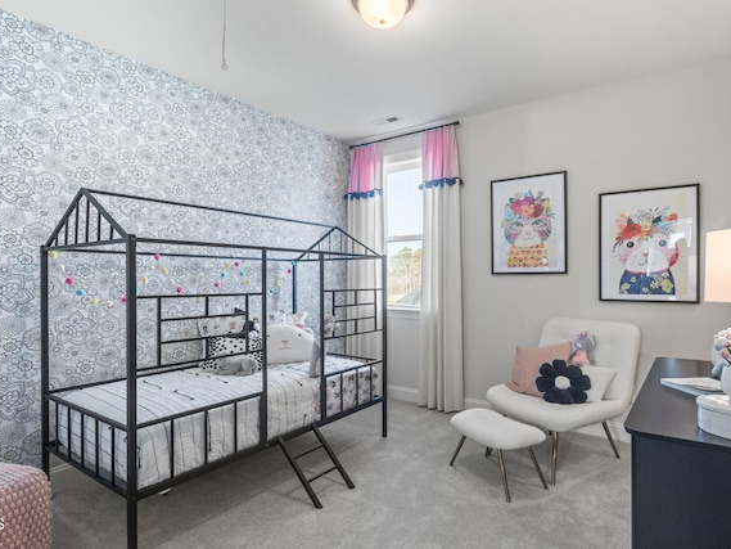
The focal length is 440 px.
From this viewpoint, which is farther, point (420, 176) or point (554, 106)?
point (420, 176)

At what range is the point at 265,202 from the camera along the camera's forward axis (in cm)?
370

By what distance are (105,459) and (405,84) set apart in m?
2.88

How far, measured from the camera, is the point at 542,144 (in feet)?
11.3

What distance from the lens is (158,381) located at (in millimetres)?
2577

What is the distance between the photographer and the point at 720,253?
5.40ft

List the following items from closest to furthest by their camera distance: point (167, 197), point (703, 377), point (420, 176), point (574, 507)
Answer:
point (703, 377) → point (574, 507) → point (167, 197) → point (420, 176)

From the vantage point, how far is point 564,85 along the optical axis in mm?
3171

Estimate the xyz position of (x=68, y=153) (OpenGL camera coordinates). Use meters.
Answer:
(-1.71, 0.69, -2.54)

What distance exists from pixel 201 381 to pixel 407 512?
1357 mm

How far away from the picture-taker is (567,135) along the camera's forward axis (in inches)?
131

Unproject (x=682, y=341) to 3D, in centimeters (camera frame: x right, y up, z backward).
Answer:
(214, -45, -289)

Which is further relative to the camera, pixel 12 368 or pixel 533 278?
pixel 533 278

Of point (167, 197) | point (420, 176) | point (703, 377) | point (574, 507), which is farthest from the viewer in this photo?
point (420, 176)

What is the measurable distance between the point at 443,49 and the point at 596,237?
175cm

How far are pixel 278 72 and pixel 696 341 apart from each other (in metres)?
3.33

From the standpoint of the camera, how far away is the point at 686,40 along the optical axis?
2545 millimetres

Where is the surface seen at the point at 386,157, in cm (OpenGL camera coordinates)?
(21, 116, -431)

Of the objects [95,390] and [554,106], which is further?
[554,106]

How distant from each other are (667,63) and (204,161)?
325 cm

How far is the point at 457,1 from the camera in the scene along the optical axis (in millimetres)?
2202

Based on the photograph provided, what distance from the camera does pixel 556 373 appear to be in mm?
2764

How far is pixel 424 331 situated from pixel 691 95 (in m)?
2.61
